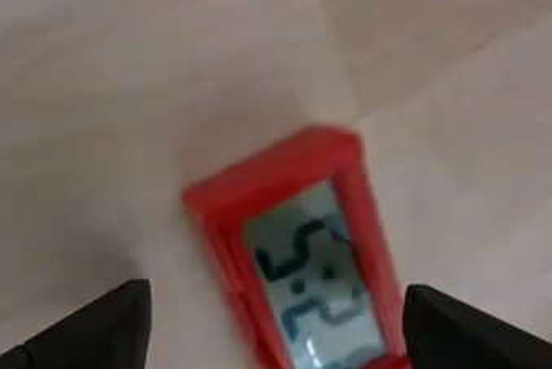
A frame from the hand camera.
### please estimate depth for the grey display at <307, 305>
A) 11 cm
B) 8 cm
A)

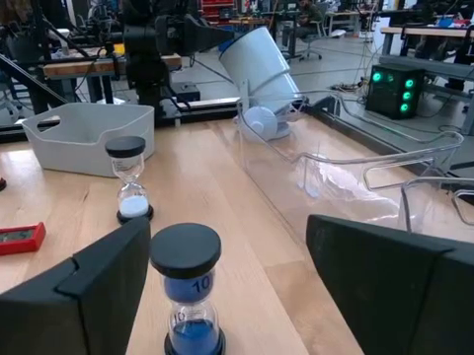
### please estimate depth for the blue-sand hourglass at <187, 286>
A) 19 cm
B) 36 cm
A)

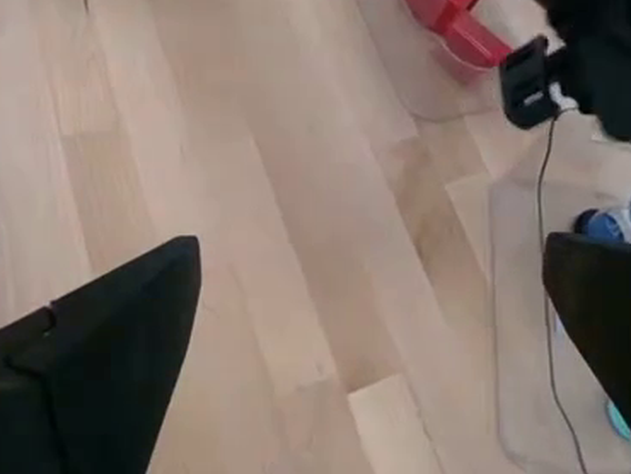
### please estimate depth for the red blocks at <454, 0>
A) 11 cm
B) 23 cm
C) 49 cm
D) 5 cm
C)

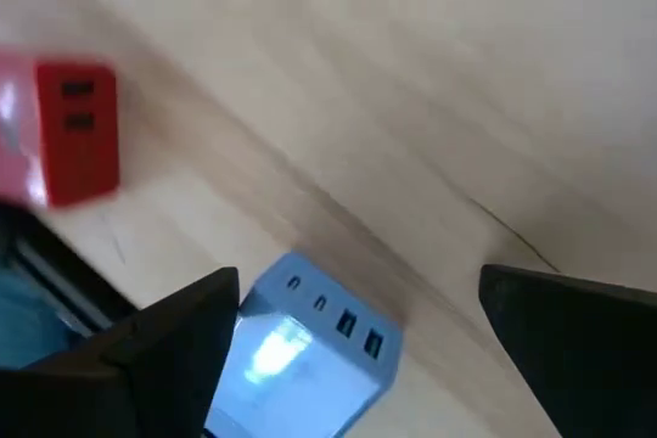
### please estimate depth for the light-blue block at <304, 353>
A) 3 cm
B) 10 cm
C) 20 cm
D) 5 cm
B)

